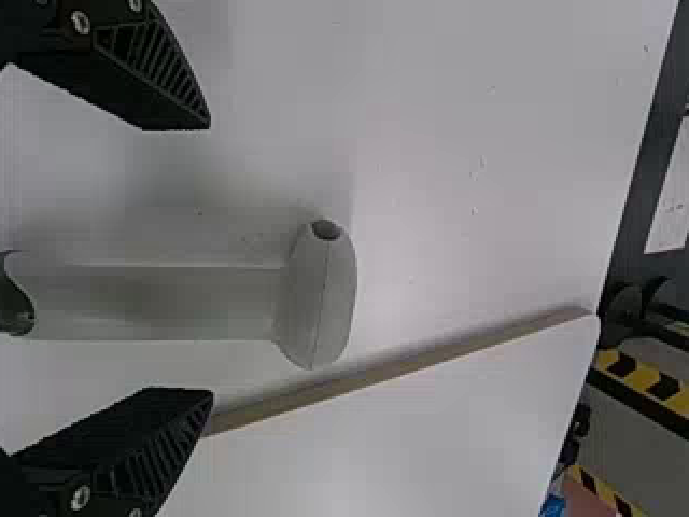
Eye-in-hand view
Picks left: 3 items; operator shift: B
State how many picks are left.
There are 3 items left to pick.
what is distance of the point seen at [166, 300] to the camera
Approx. 22.0 cm
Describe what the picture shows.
Two black gripper fingers are spread on either side of a pale grey object with a rounded end, above white surfaces, with yellow and black hazard stripes off to the right.
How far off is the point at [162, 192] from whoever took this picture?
Approx. 23.5 cm
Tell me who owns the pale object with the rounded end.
I can't tell who owns it from the photo.
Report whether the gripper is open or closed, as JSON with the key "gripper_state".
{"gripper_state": "open"}
